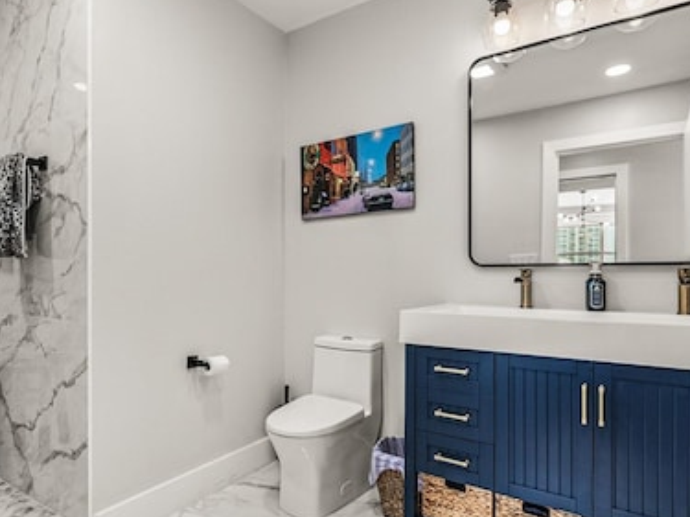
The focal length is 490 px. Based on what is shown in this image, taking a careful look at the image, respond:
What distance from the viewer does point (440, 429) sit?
1849mm

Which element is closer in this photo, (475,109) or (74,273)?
(74,273)

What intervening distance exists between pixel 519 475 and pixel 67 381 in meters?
1.77

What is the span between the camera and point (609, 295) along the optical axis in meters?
2.03

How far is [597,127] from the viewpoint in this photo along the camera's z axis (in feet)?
6.81

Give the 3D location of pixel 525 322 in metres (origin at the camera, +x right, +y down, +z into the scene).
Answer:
(0.60, 0.22, 1.69)

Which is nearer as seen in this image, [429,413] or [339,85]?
[429,413]

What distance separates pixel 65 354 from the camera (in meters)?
1.95

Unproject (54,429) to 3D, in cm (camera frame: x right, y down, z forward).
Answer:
(-124, 73, 199)

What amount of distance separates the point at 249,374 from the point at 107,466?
2.91 ft

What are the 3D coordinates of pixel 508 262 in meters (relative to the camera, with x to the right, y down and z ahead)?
(0.72, 0.02, 2.22)

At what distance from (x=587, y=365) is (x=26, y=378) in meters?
2.30

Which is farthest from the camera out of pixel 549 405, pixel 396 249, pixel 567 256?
pixel 396 249

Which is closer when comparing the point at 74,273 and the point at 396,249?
the point at 74,273

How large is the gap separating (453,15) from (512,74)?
1.46 ft

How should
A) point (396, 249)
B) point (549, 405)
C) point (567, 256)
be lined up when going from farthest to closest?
1. point (396, 249)
2. point (567, 256)
3. point (549, 405)

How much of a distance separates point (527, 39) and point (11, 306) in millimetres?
2672

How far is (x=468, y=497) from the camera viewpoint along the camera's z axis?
71.7 inches

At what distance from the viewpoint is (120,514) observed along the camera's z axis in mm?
1935

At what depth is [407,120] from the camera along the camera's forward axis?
2.53 meters

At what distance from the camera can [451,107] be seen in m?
2.41

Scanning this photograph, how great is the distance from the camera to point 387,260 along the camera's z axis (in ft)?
8.44

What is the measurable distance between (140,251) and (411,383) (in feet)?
4.15
